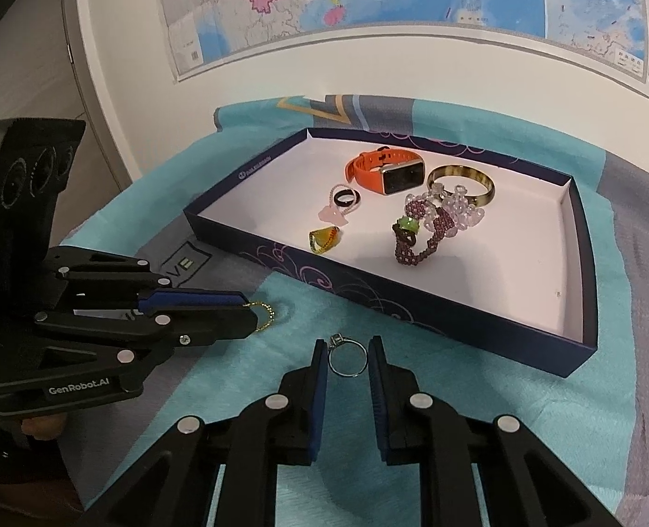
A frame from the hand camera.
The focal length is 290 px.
As far as I can tell, point (x=200, y=427) is 0.064 meters from the camera.
Seen from the camera, point (x=270, y=189) lies at a depth of 0.266 meters.
Measured from the camera, point (x=388, y=450) is 0.061 meters away.
